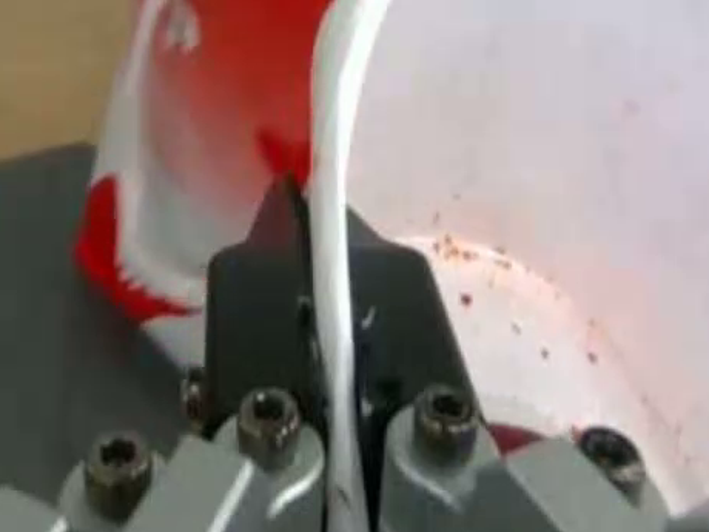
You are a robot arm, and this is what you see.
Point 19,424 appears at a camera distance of 0.379 m.
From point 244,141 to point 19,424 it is 0.187 m.
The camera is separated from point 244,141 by 0.297 m.
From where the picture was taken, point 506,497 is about 0.087 m away.
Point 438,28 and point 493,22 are 0.017 m apart.
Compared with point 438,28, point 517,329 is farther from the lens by 0.041 m.
